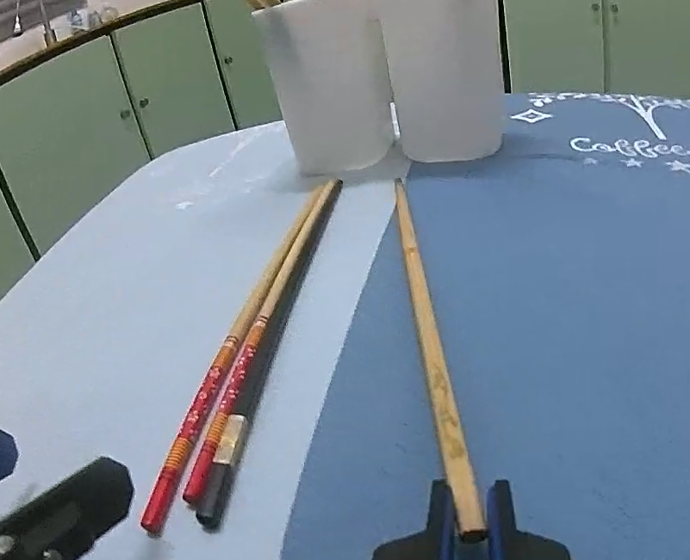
Query: Estimate the distance from the camera to the point at (74, 395). Give it in centimetres.
Result: Around 22.2 cm
Query: Depth of the point at (72, 536) from the viewer, in centimetres?
Result: Around 10.4 cm
Query: The point at (211, 112) vs the point at (598, 96): is the first one nearer the camera? (yes/no)
Result: No
Query: Distance, the point at (598, 96) to the point at (274, 446), in centimetres?
Result: Around 39.4 cm
